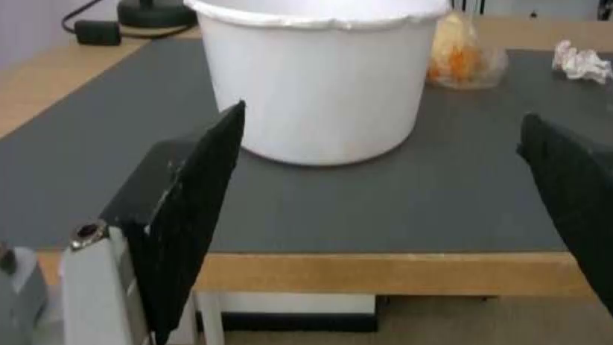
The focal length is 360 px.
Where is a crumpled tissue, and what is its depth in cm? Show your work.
Position in the image: (584, 64)
Opposite edges: (578, 79), (590, 49)
Span in the image = √((590 - 578)² + (79 - 49)²) = 32 px
Actual span ≈ 4.1 cm
Distance = focal length × actual span / span in the image = 360 × 4.1 / 32 = 46.1 cm
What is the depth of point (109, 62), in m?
0.460
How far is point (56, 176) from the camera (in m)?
0.255
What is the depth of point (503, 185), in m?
0.279
